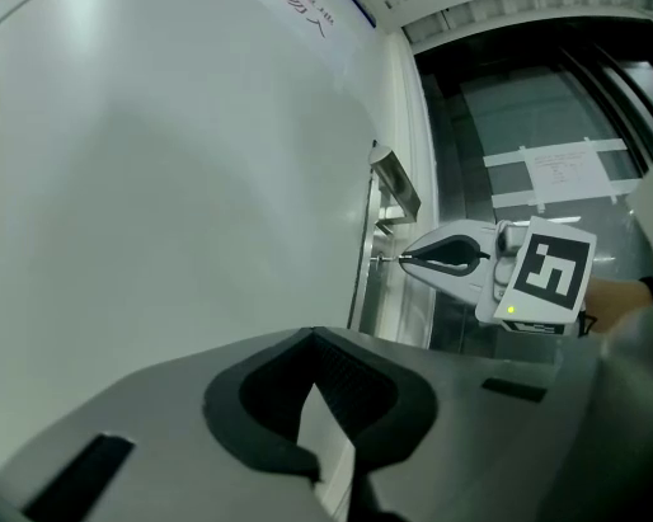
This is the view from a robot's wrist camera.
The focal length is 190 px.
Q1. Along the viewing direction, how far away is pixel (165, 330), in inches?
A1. 3.6 inches.

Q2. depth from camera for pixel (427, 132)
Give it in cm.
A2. 41.0 centimetres.

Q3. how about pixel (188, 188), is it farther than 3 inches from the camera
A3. Yes.

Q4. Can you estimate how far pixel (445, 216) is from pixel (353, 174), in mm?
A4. 483 millimetres.

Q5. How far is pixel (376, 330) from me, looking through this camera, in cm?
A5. 27.8 centimetres.

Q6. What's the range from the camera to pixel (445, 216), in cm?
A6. 56.4 centimetres.

